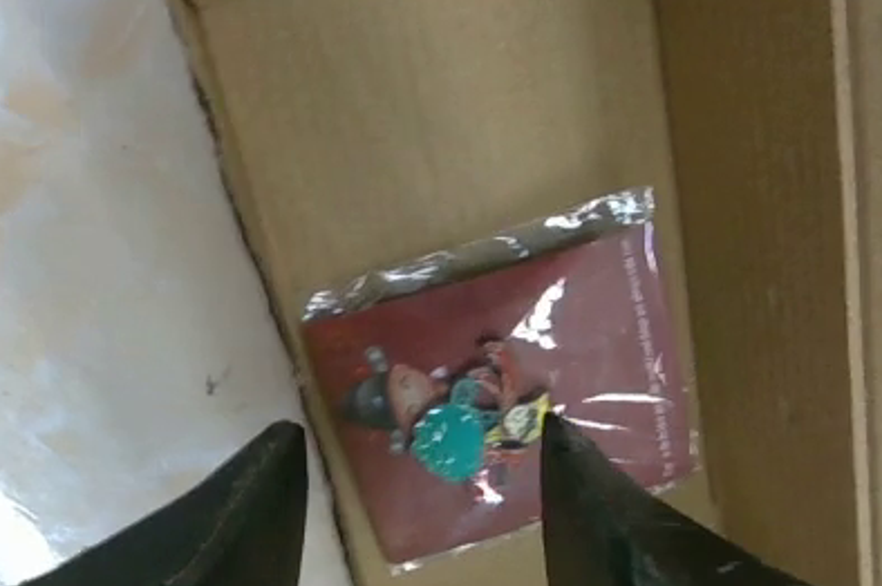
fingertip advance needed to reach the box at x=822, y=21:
3.8 cm
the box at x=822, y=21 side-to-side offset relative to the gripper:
6.0 cm to the right
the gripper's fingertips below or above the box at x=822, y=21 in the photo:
below
